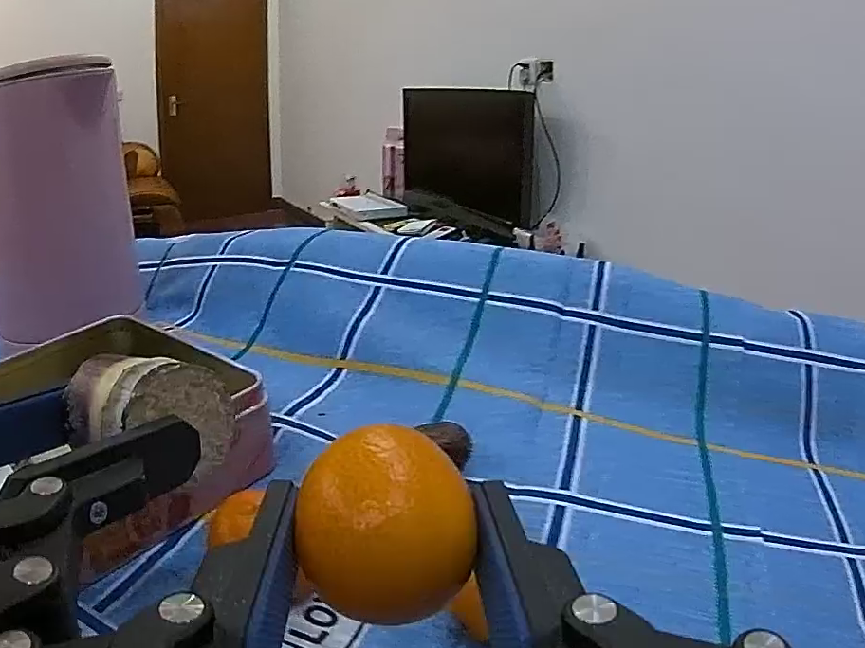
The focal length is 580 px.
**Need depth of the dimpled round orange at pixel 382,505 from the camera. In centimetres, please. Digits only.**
10.1

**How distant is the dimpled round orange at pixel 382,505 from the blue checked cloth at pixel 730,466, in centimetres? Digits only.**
26.2

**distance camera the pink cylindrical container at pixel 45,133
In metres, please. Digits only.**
0.346

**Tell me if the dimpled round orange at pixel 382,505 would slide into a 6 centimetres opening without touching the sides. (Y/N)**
Y.

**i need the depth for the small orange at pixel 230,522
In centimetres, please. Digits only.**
20.3

